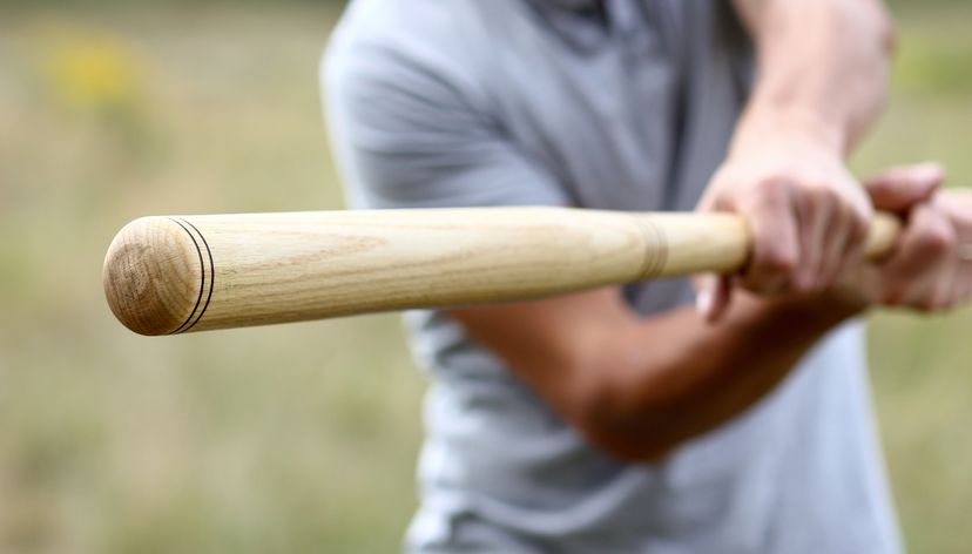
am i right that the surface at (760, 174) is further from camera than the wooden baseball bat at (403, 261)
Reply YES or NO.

YES.

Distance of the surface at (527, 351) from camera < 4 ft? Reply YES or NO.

NO.

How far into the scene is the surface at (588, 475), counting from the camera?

It's roughly 6.0 ft from the lens.

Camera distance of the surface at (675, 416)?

5.6 ft or so.

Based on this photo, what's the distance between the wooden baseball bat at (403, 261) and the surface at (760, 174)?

They're about 1.3 ft apart.

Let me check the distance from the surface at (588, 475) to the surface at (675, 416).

It's about 0.5 ft.

